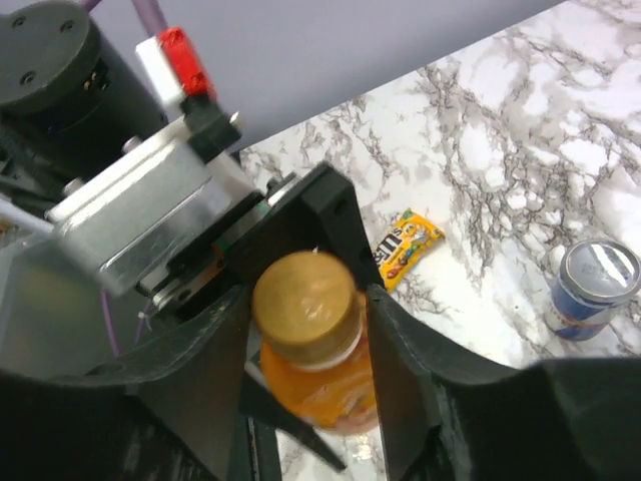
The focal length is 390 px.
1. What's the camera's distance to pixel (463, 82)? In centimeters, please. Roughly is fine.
59 centimeters
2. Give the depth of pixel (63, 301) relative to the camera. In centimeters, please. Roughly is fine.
70 centimeters
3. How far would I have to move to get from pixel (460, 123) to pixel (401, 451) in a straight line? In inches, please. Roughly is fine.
22 inches
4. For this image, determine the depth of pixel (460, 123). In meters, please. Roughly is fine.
0.56 meters
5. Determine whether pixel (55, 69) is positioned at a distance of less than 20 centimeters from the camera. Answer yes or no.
Yes
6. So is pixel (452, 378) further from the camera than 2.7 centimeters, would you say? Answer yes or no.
Yes
